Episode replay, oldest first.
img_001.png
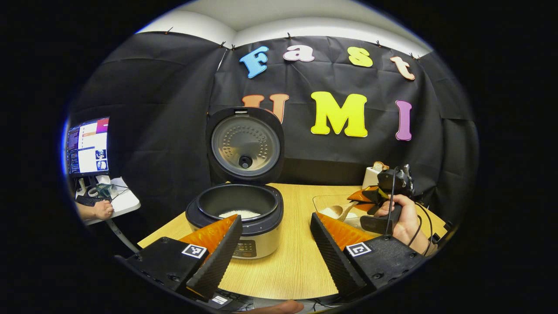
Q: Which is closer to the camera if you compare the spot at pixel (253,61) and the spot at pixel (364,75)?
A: The spot at pixel (364,75) sits closer.
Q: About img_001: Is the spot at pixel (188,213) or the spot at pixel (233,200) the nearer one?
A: The nearer one is the spot at pixel (188,213).
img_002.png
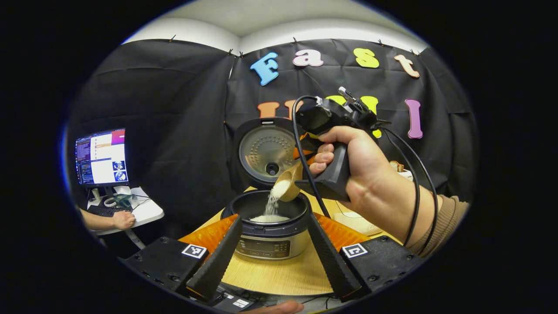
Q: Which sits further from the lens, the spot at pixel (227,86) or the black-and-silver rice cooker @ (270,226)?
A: The spot at pixel (227,86) is more distant.
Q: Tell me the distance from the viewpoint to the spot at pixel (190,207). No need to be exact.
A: Estimated at 76 cm.
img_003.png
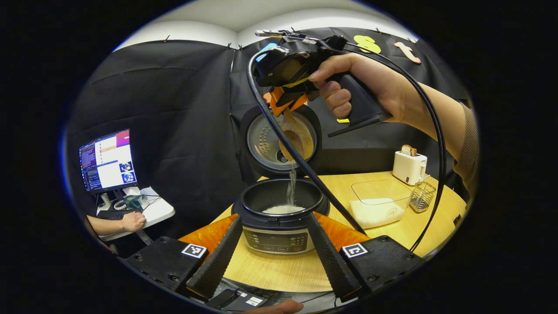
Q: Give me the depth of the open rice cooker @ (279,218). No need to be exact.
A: 21 cm or so.
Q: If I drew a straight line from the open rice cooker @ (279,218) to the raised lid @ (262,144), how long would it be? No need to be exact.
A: Roughly 22 cm.
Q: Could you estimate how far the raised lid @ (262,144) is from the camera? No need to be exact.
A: It's about 36 cm away.
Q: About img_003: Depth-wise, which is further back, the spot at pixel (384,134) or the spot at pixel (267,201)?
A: I think the spot at pixel (384,134).
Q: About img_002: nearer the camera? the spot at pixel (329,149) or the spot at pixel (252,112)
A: The spot at pixel (329,149) is the nearer one.
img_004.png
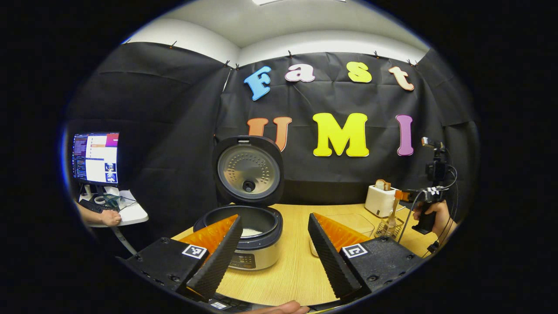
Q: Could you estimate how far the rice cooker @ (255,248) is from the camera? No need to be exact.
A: The depth is 20 cm.
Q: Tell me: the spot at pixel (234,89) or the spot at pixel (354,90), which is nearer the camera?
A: That would be the spot at pixel (354,90).
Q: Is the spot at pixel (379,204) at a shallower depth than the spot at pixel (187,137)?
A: yes
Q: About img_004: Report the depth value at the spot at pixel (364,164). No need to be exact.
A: I'd say 68 cm.
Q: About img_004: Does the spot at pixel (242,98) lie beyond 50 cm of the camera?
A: yes
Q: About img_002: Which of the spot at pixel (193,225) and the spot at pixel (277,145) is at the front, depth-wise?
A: The spot at pixel (277,145) is nearer the lens.
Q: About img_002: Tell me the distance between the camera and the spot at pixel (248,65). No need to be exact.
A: Looks like 87 cm.
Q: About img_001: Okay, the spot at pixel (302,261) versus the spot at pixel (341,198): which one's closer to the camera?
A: Pretty sure it's the spot at pixel (302,261).
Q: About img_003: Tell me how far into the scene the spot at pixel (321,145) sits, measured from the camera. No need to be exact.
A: About 34 cm from the camera.
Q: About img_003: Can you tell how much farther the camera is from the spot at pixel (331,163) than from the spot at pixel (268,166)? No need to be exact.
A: Estimated 39 cm.
